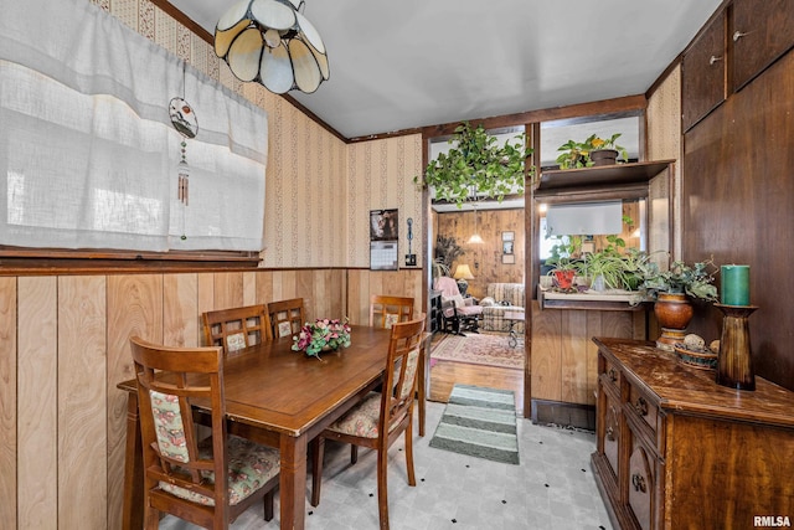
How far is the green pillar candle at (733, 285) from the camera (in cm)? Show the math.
Edge pixels: (735, 264), (735, 306)
Physical size ≈ 16.2 cm
Apparent size = 306 − 264 = 42 px
Focal length ≈ 330 px
Distance = focal length × physical size / apparent size = 330 × 16.2 / 42 = 127.3 cm
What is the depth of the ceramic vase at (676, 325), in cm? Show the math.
Edge pixels: (672, 293), (672, 351)
Physical size ≈ 30.4 cm
Apparent size = 351 − 293 = 58 px
Distance = focal length × physical size / apparent size = 330 × 30.4 / 58 = 173.0 cm
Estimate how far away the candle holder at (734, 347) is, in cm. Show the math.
Edge pixels: (736, 306), (735, 389)
Physical size ≈ 30.4 cm
Apparent size = √((736 − 735)² + (389 − 306)²) = 83 px
Distance = focal length × physical size / apparent size = 330 × 30.4 / 83 = 120.9 cm
